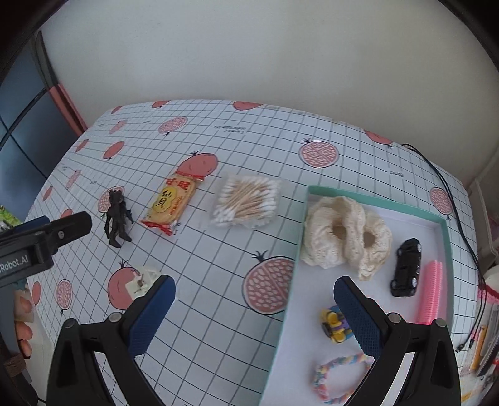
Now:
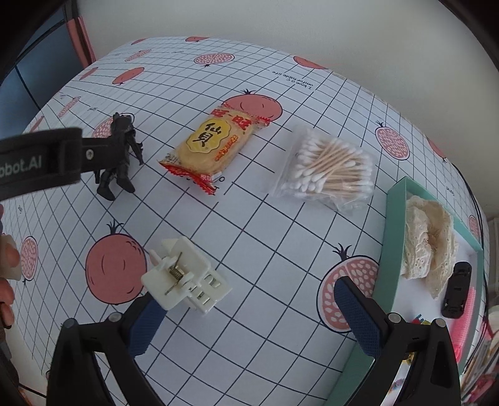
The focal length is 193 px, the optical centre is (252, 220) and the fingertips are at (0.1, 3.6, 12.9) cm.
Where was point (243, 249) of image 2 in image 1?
[193, 264]
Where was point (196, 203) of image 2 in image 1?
[166, 242]
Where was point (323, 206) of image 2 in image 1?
[243, 227]
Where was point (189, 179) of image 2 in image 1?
[158, 228]
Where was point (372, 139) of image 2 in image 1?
[294, 160]
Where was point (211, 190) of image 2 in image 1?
[171, 233]
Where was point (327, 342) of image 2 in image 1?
[255, 322]
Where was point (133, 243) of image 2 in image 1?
[135, 271]
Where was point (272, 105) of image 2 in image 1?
[211, 160]
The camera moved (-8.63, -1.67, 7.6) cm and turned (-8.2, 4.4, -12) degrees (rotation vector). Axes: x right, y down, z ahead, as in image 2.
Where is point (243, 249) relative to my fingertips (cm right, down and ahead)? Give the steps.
In image 1: (193, 264)
Lens distortion: too large to triangulate
Depth by eye: about 13.8 cm
Right of the camera = (x - centre x) * depth / focal length = (243 - 252) * 13.8 / 193 = -0.6 cm
Down from the camera = (y - centre y) * depth / focal length = (249 - 220) * 13.8 / 193 = 2.1 cm
Offset = (right, down, depth) - fingertips = (-0.6, 2.1, 13.8) - (0.1, 3.6, 12.9) = (-0.7, -1.5, 0.9) cm
Between the fingers? maybe
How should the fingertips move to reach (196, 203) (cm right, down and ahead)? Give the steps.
In image 1: (166, 242)
Lens distortion: too large to triangulate
Depth by eye: about 14.8 cm
Right of the camera: about -4.5 cm
Down from the camera: about -1.3 cm
Offset = (right, down, depth) - fingertips = (-4.5, -1.3, 14.8) - (0.1, 3.6, 12.9) = (-4.6, -4.9, 1.9) cm
Between the fingers? no
